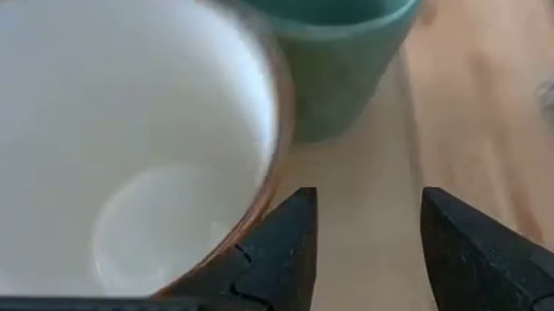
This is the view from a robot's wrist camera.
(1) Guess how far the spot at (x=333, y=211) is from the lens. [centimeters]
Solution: 26.5 centimeters
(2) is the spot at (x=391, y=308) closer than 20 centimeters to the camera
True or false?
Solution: False
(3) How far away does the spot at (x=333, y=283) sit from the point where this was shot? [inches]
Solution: 9.8 inches
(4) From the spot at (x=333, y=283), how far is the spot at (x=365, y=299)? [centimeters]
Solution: 1.9 centimeters
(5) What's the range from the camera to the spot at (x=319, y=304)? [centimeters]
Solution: 24.5 centimeters
